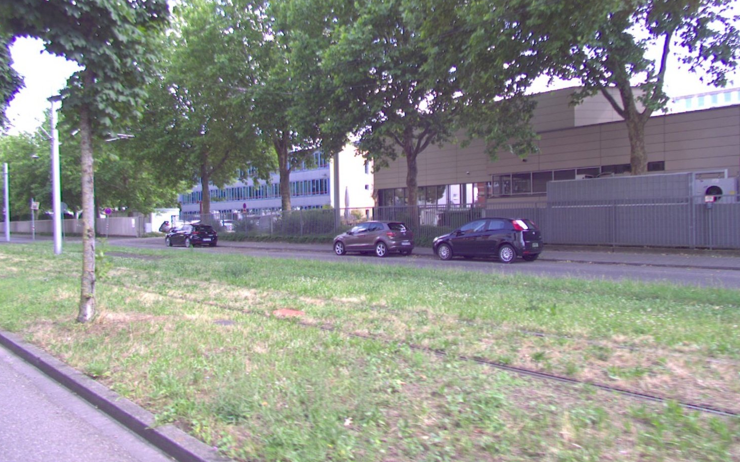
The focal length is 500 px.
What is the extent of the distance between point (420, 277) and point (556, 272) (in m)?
3.97

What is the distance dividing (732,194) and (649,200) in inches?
94.9

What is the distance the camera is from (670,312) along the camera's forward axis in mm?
7074

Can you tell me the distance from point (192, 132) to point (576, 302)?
33.6m

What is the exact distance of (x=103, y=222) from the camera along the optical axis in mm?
53693

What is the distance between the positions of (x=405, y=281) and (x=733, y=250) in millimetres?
11431

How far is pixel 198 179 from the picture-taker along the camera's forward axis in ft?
153

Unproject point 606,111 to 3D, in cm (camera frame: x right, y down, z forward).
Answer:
(1271, -620, 2628)

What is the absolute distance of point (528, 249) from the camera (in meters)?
15.6

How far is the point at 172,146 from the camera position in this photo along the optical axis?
37.9 meters

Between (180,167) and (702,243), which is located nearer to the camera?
(702,243)

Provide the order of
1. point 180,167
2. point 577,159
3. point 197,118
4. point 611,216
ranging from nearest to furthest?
point 611,216 → point 577,159 → point 197,118 → point 180,167

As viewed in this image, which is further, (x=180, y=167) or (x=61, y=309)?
(x=180, y=167)

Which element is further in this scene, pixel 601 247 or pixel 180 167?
pixel 180 167

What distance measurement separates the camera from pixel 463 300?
8.27 meters

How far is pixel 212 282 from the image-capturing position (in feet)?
39.6

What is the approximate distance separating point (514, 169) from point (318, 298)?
56.2 feet

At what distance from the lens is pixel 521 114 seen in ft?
56.7

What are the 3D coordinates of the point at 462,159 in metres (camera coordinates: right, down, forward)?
(5.86, -4.42, 31.37)

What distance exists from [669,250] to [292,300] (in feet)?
45.1

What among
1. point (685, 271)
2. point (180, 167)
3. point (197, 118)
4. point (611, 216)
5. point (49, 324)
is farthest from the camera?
point (180, 167)

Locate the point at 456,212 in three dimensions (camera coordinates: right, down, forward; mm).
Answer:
(4589, -927, 26439)

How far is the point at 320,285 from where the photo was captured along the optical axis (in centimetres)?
1008
